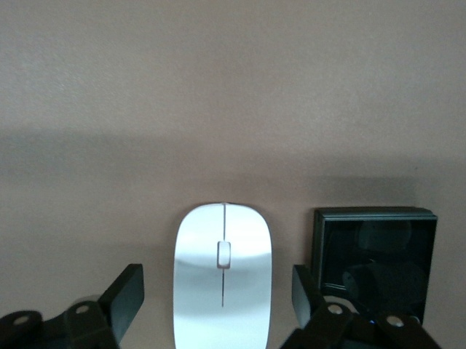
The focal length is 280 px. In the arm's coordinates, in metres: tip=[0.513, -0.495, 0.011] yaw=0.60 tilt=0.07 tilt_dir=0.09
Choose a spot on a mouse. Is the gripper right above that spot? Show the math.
Mouse: pixel (222, 273)
Spot straight below the gripper: (217, 284)
Offset right in the picture: about 0.003 m
Offset up in the picture: about 0.010 m
Picture right, in the arm's axes = (cos(yaw), sin(yaw)) = (cos(0.60), sin(0.60)) = (0.825, 0.565)
Picture up, in the arm's axes = (-sin(yaw), cos(yaw)) = (-0.565, 0.825)
Move = offset right * picture right + offset up * picture up = 0.003 * (0.825, 0.565) + 0.010 * (-0.565, 0.825) = (-0.003, 0.010) m
New position = tip + move = (0.513, -0.495) + (-0.003, 0.010) = (0.510, -0.485) m
Length of the move = sqrt((-0.003)^2 + 0.010^2) = 0.010 m
Lined up (within 0.02 m)? 0.010 < 0.02, so yes
